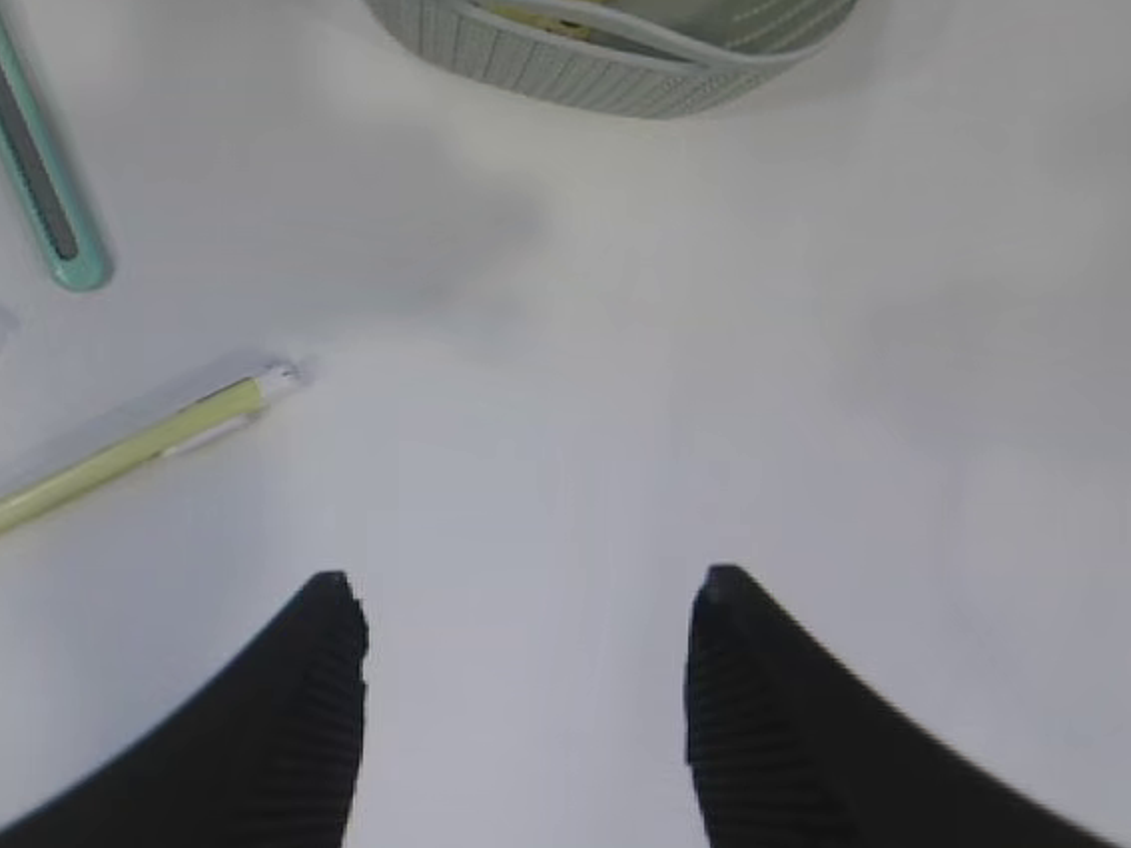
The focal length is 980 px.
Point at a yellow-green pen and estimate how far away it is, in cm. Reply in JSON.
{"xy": [90, 473], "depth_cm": 30.0}
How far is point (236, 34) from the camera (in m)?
0.326
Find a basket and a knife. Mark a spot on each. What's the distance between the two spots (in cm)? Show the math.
Basket: pixel (547, 60), depth ~ 28.2 cm
Knife: pixel (8, 118), depth ~ 30.4 cm
Gap across the image ~ 16.6 cm
Depth gap = 30.4 - 28.2 = 2.2 cm
Distance = sqrt(gap across the image**2 + depth gap**2) = sqrt(16.6**2 + 2.2**2) = 16.7 cm
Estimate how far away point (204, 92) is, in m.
0.323
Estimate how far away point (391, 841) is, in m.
0.322
